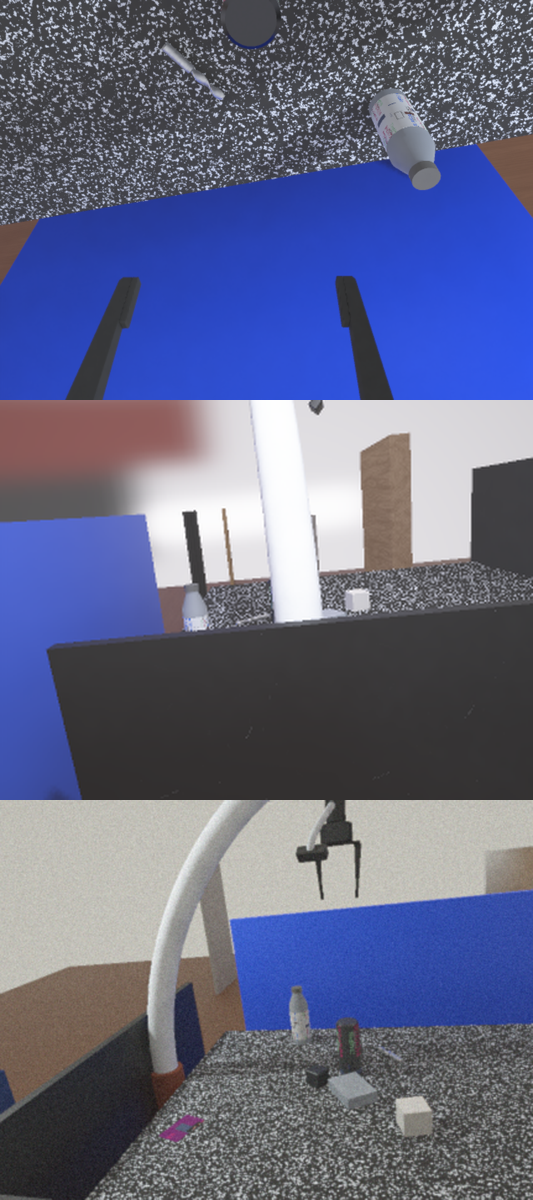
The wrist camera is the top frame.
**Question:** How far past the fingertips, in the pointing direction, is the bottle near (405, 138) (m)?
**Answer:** 0.296

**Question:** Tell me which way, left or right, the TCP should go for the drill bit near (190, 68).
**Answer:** left

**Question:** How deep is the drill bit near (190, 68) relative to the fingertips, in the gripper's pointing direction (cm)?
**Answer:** 39.6

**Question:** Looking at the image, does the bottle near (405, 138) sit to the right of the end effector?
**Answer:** yes

